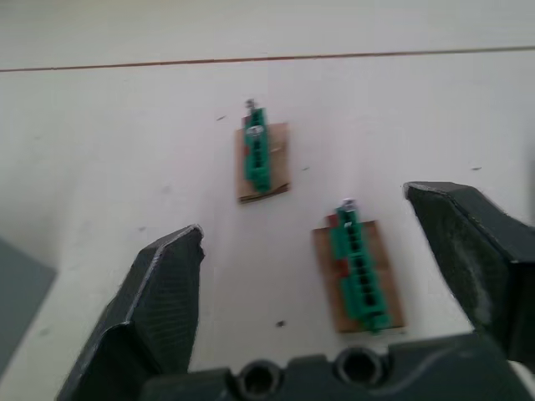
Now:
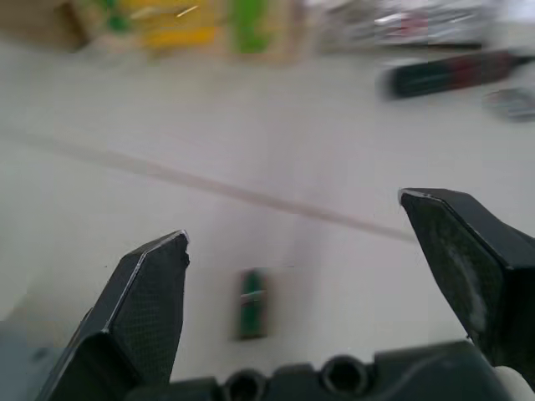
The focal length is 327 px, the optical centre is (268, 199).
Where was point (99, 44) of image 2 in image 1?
out of view
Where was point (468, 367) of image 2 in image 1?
on the gripper
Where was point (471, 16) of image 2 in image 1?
out of view
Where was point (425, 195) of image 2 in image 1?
on the gripper
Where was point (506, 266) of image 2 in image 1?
on the gripper
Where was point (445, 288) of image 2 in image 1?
on the gripper
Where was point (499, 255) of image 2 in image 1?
on the gripper
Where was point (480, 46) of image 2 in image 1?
out of view
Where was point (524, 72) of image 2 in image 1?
out of view
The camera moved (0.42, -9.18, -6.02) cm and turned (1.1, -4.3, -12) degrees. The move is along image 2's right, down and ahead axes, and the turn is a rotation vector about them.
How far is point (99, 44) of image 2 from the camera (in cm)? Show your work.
Match in image 1: out of view, so can't triangulate
Estimated depth: about 40.3 cm
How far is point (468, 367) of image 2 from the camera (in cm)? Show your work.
Match in image 1: it moves with the camera, so can't triangulate
Estimated depth: about 4.5 cm
